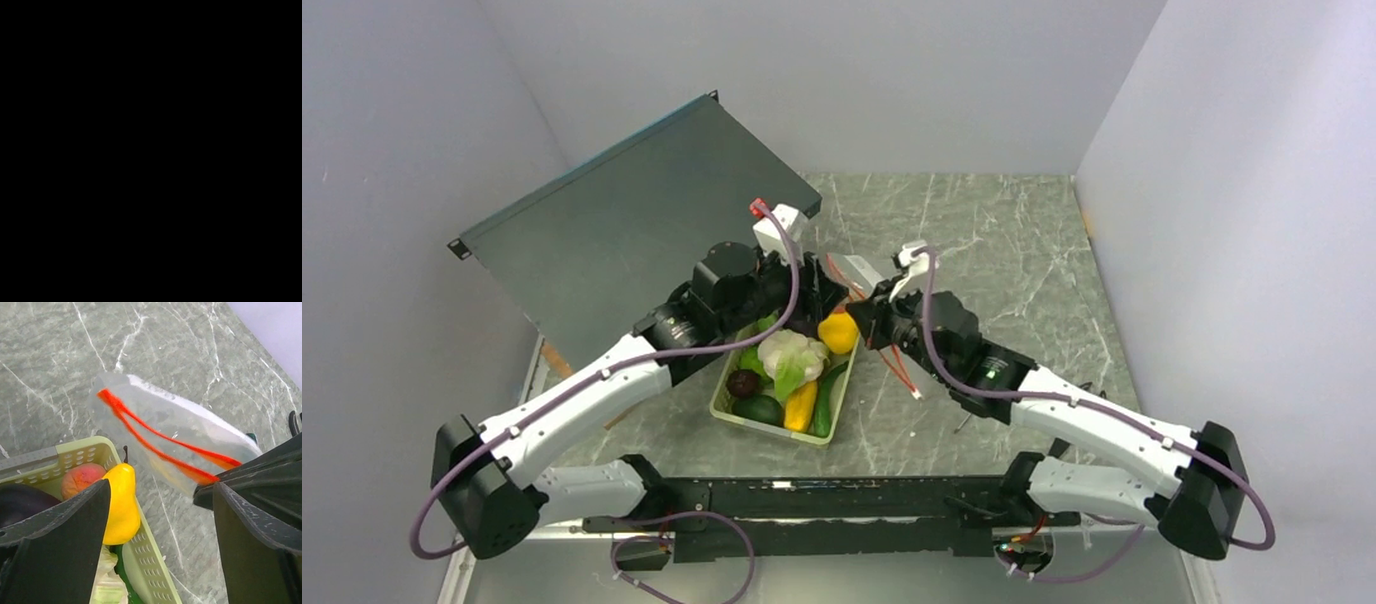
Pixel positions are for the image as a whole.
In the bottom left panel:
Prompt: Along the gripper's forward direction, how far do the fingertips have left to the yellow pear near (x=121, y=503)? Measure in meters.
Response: 0.056 m ahead.

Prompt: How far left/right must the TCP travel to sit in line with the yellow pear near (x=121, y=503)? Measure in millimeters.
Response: 47 mm left, roughly.

